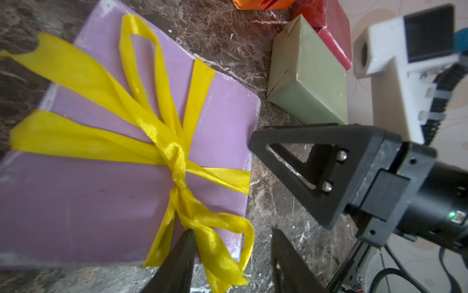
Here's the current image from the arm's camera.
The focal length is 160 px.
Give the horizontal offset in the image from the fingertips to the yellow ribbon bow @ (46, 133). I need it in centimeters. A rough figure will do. left: 8
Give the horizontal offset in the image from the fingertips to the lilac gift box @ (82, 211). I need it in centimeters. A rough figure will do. left: 7
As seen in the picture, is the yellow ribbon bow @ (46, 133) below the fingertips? no
